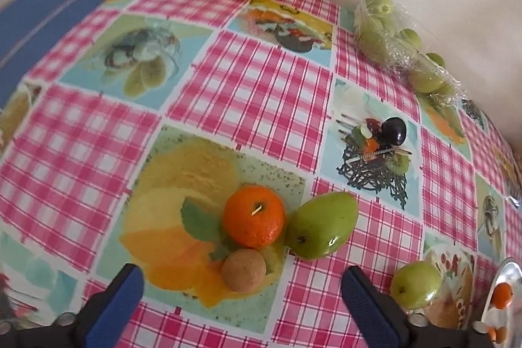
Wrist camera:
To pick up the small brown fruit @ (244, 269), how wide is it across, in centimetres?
About 2.7 cm.

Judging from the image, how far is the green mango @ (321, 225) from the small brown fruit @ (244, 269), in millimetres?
About 51 mm.

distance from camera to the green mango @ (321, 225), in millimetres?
About 144 mm.

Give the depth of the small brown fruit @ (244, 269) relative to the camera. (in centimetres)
About 14.1 cm.

